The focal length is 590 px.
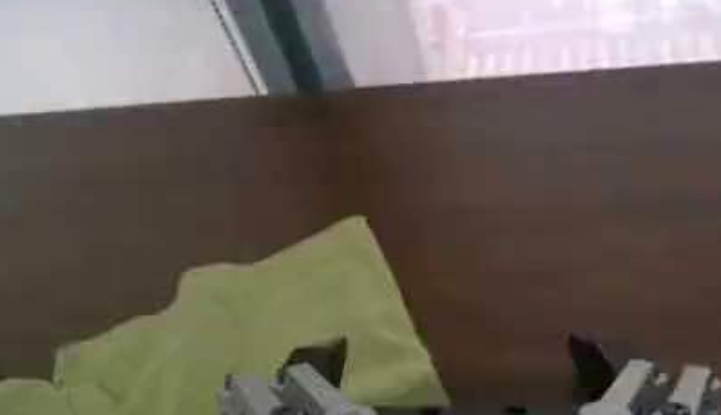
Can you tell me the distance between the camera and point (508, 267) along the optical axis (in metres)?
0.27

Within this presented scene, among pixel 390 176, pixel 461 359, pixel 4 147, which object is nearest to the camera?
pixel 461 359

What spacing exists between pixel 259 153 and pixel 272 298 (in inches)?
5.08

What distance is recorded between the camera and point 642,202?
0.27 meters

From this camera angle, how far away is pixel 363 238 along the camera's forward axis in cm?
29.8

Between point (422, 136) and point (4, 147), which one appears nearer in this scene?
point (422, 136)

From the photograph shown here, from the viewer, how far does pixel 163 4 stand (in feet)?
1.97

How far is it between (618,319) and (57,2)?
0.61 meters

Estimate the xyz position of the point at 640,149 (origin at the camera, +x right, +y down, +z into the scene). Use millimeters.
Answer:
(146, -30, 294)

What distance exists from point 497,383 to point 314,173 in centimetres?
17.8

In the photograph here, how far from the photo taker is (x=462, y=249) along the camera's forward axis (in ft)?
0.93

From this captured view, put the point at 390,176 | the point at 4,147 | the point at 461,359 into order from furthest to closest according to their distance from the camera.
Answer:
the point at 4,147 > the point at 390,176 > the point at 461,359

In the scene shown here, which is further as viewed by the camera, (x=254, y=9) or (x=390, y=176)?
(x=254, y=9)

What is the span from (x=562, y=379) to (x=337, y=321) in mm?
101

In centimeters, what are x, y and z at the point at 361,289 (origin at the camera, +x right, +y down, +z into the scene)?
(0.1, 3.8, 27.7)

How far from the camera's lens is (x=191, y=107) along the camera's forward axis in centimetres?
46.0

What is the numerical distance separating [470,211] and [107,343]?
0.632ft

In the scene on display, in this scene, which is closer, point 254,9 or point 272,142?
point 272,142

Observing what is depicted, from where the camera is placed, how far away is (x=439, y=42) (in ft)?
1.90

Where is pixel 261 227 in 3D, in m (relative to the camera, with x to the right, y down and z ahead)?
(-0.054, 0.011, 0.339)

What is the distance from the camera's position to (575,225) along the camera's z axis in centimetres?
27.3

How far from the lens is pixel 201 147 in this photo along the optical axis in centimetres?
41.7

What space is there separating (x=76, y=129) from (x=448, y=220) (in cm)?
32.8
